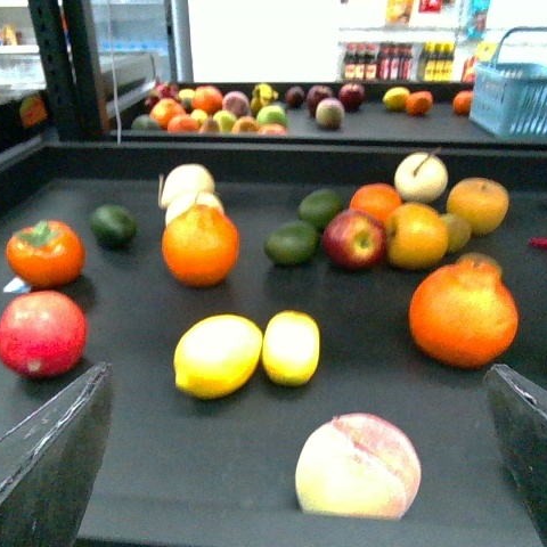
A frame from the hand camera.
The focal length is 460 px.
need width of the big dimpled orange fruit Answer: 4.0 inches
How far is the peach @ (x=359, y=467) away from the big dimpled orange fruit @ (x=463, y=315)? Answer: 8.3 inches
